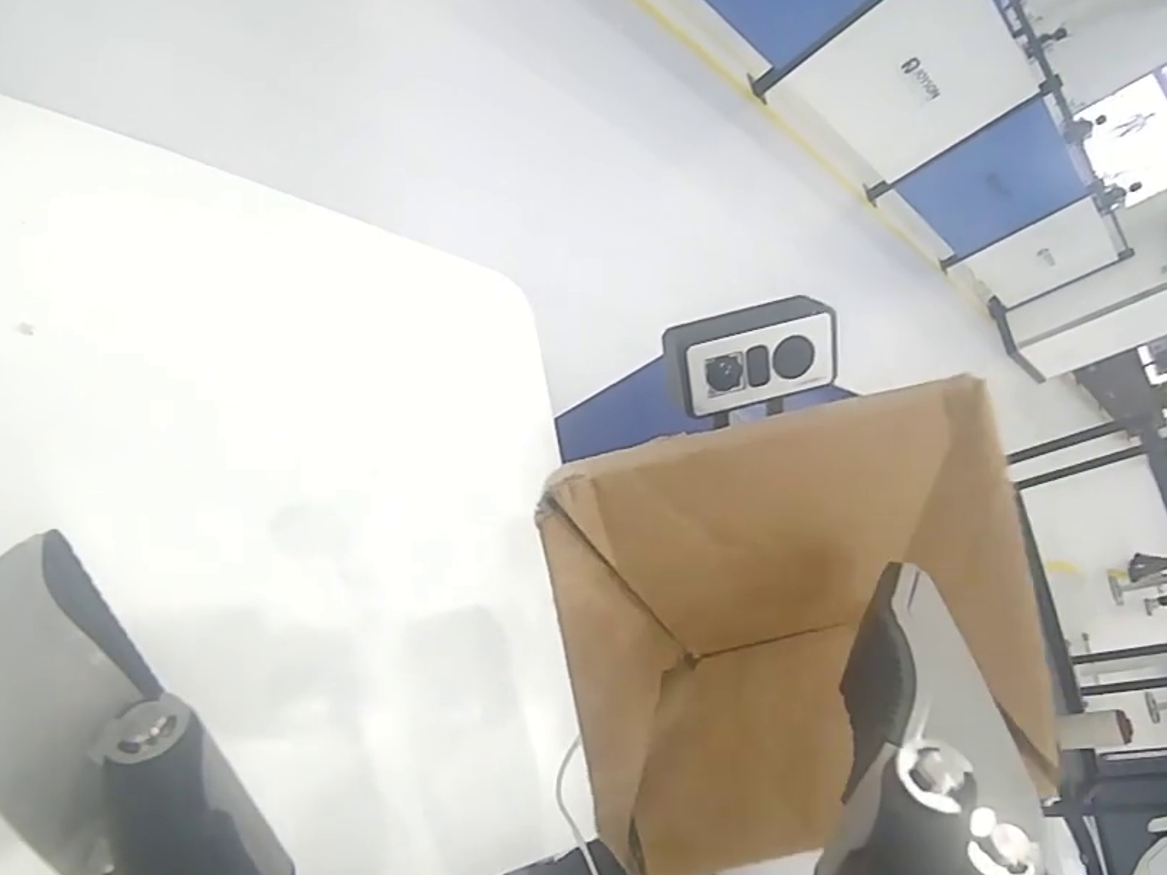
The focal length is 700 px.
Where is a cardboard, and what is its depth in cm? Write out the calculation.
Pixel: (714, 569)
Opposite edges: (572, 681), (1031, 582)
Span in pixels = sqrt((1031 - 572)^2 + (681 - 582)^2) = 470 px
True span: about 9.4 cm
Depth = focal length * true span / span in pixels = 700 * 9.4 / 470 = 14.0 cm
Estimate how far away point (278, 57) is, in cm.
158.3
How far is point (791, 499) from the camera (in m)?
0.137
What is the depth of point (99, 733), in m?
0.079
